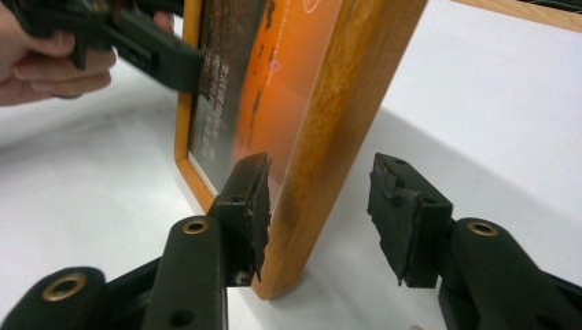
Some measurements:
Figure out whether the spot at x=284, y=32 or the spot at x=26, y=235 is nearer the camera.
The spot at x=284, y=32

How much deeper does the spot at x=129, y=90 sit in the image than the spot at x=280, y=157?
8.1 inches

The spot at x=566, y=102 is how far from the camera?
8.6 inches

